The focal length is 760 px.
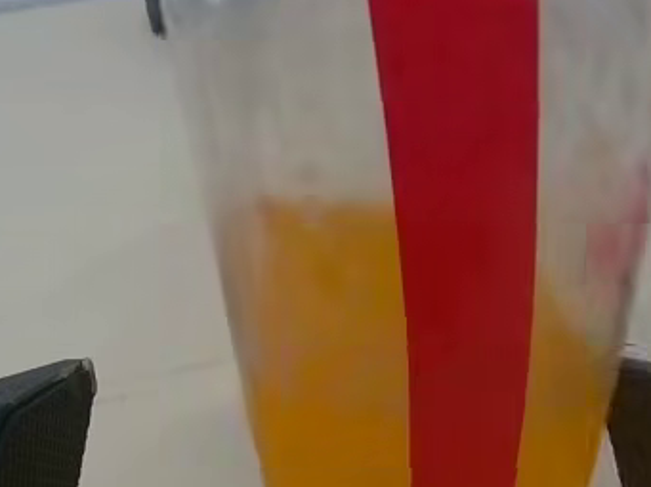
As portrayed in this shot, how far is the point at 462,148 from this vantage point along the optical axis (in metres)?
0.063

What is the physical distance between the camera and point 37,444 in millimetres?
76

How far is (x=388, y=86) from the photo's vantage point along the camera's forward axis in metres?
0.063

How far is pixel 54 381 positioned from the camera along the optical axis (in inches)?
3.32

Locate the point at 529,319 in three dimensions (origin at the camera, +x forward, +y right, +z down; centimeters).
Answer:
(7.0, 1.9, 0.7)

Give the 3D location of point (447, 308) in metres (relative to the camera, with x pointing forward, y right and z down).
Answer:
(0.068, 0.011, 0.006)

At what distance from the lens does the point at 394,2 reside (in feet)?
0.199

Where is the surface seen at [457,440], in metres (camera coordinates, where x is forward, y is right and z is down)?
(0.078, 0.014, 0.021)

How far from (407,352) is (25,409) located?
1.51 inches

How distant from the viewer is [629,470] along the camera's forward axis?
0.282 feet

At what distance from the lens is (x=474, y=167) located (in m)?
0.063

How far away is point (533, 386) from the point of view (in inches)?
3.05

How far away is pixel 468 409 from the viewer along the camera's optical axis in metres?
0.075
